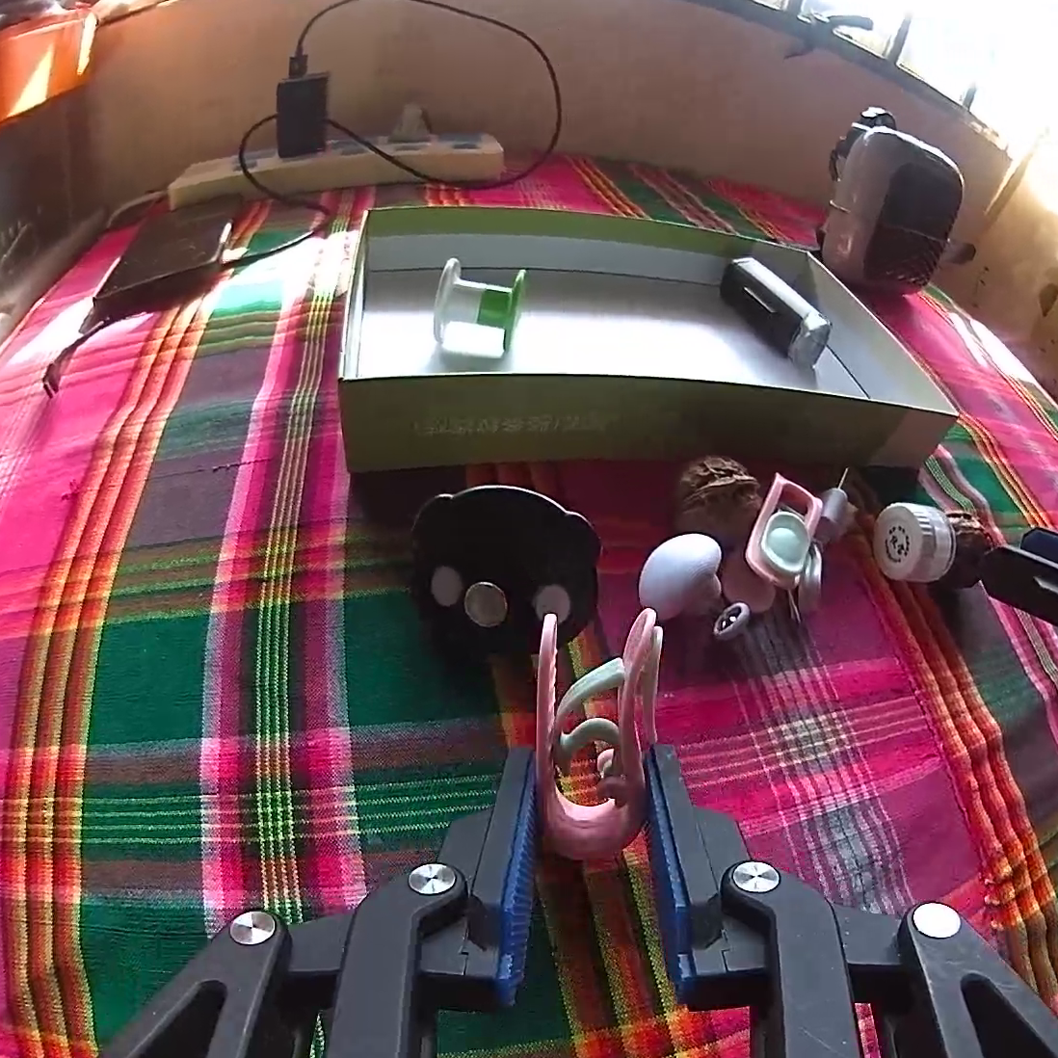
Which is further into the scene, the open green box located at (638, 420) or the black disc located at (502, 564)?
Comparing how far the open green box located at (638, 420) and the black disc located at (502, 564) are from the camera, the farther is the open green box.
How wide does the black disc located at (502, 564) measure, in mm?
A grasp on the black disc located at (502, 564) requires a jaw opening of about 46 millimeters.
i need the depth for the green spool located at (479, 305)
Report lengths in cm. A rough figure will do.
Measured from the camera, the green spool located at (479, 305) is 20 centimeters away.
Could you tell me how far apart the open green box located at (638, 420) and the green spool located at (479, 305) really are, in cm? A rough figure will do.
A straight line from the open green box located at (638, 420) to the green spool located at (479, 305) would be 8 centimeters long.
